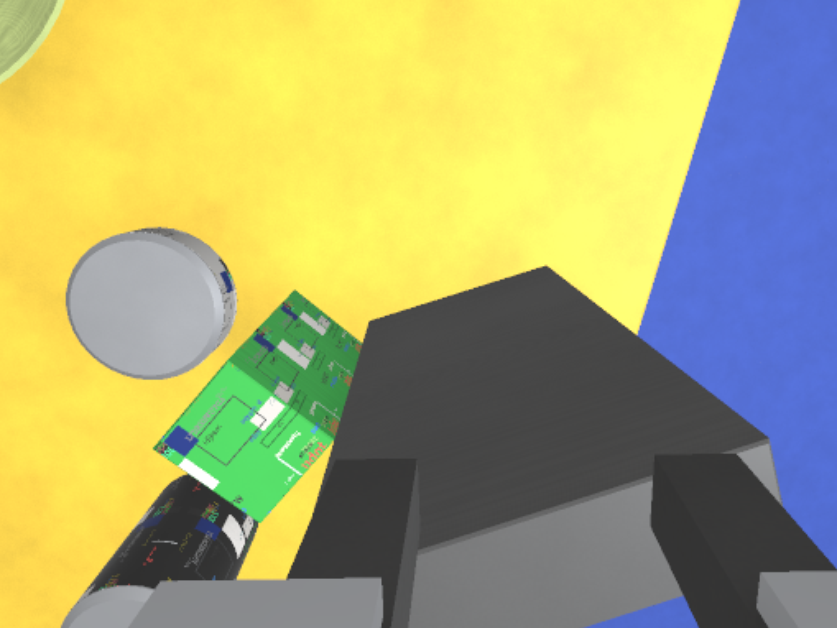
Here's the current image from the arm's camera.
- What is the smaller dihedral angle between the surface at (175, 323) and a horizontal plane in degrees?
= 0
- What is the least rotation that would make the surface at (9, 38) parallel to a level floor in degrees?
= 31
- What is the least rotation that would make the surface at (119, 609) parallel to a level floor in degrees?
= 1
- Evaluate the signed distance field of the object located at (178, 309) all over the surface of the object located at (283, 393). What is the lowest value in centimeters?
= 1.3
